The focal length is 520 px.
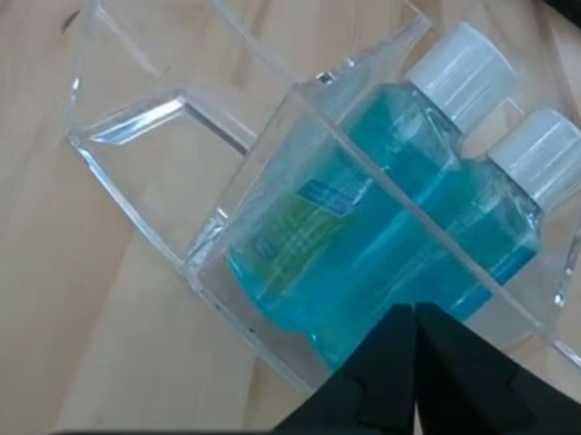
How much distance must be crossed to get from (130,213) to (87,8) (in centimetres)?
8.8

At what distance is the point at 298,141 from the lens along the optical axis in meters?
0.134

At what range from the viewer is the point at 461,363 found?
0.072m

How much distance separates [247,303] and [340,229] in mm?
49

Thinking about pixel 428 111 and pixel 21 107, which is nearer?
pixel 428 111

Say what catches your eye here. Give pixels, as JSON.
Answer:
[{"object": "clear plastic cup", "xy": [229, 205]}]

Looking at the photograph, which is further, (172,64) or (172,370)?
(172,64)

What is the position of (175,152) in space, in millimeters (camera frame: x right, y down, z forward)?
(-38, -22, 185)

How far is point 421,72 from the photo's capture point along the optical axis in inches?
5.04

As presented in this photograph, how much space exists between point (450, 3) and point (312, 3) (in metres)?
0.141

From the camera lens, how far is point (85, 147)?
17.1cm

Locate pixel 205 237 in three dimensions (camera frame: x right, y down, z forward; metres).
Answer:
(-0.026, 0.007, 0.171)

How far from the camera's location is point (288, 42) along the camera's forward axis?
25.0 cm

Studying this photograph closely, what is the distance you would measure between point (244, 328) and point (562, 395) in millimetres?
110

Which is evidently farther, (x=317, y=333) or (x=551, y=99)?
(x=551, y=99)

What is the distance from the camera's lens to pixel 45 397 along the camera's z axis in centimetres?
12.9

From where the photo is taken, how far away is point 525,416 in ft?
0.185

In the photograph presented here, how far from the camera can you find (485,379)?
67 mm
